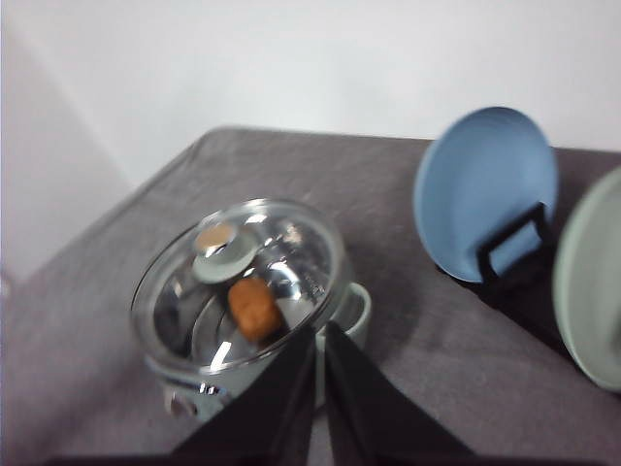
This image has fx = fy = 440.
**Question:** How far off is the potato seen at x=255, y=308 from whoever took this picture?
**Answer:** 48.9 cm

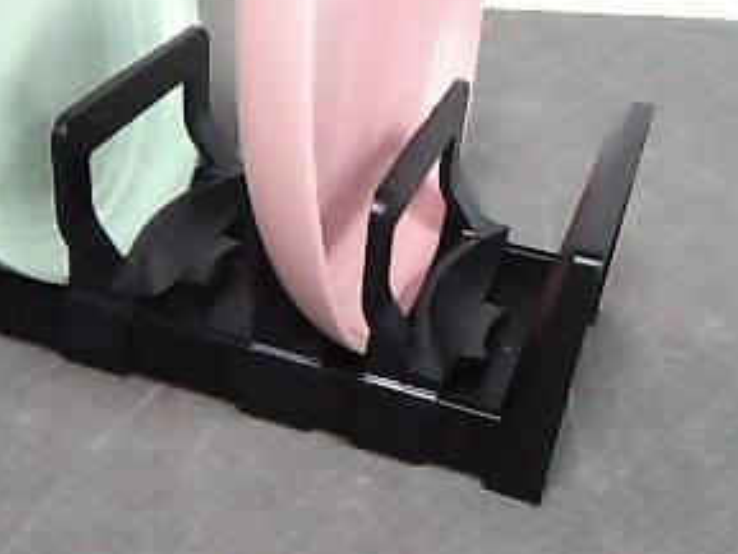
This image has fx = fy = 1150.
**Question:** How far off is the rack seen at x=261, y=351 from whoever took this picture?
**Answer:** 33.2 cm

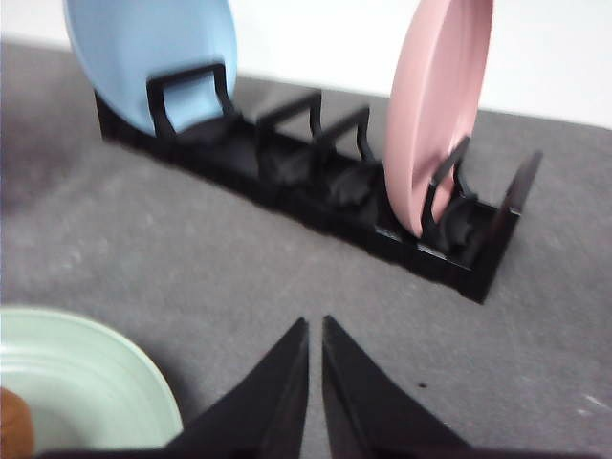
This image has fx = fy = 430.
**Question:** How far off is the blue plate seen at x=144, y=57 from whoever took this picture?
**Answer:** 43.3 cm

